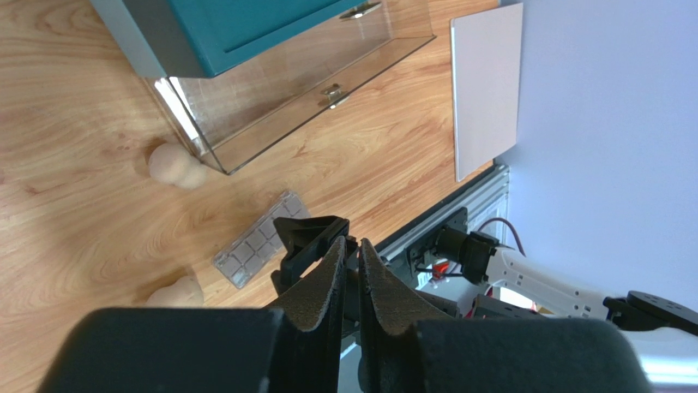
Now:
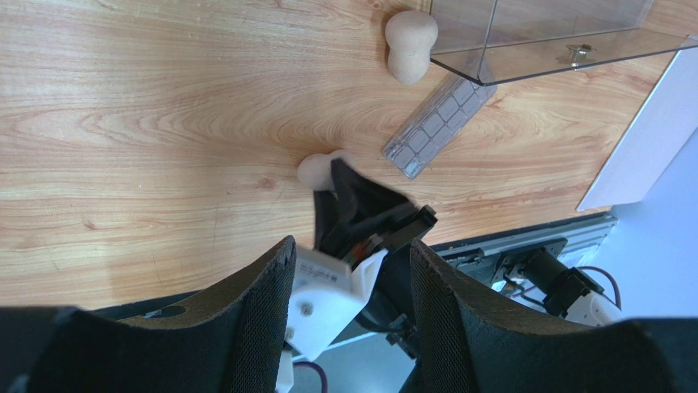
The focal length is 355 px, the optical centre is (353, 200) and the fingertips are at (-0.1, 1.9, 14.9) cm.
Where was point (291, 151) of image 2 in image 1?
[125, 281]
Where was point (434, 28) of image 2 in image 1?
[182, 158]
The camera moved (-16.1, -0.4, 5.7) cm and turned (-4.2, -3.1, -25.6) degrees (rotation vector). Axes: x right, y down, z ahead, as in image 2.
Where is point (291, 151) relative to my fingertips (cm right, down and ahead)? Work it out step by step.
Match in image 1: (125, 281)
Lens distortion: small
Without the rotation = (125, 281) rotated by (4.2, 3.1, 25.6) degrees = (145, 155)
Disparity in x = 145 − 291 = -146 px
Pixels from centre = 145 − 353 = -208 px
Depth = (focal length × move right − pixels from centre × move ahead) / disparity = (355 × (-16.1) − (-208) × 5.7) / (-146) = (-5715.5 − (-1185.6)) / (-146) = -4529.9 / (-146) = 31.0 cm
Right of the camera = (x − centre x) × depth / focal length = (291 − 353) × 31.0 / 355 = -5.4 cm
Down from the camera = (y − centre y) × depth / focal length = (151 − 200) × 31.0 / 355 = -4.3 cm
From the fingertips = (right, down, depth) − fingertips = (-5.4, -4.3, 31.0) − (-0.1, 1.9, 14.9) = (-5.3, -6.2, 16.1) cm
Between the fingers? no
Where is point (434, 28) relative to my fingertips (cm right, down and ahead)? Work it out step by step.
Match in image 1: (182, 158)
Lens distortion: small
Without the rotation = (182, 158) rotated by (4.2, 3.1, 25.6) degrees = (242, 68)
Disparity in x = 242 − 434 = -192 px
Pixels from centre = 242 − 353 = -111 px
Depth = (focal length × move right − pixels from centre × move ahead) / disparity = (355 × (-16.1) − (-111) × 5.7) / (-192) = (-5715.5 − (-632.7)) / (-192) = -5082.8 / (-192) = 26.5 cm
Right of the camera = (x − centre x) × depth / focal length = (434 − 353) × 26.5 / 355 = 6.0 cm
Down from the camera = (y − centre y) × depth / focal length = (28 − 200) × 26.5 / 355 = -12.8 cm
From the fingertips = (right, down, depth) − fingertips = (6.0, -12.8, 26.5) − (-0.1, 1.9, 14.9) = (6.1, -14.7, 11.6) cm
Between the fingers? no
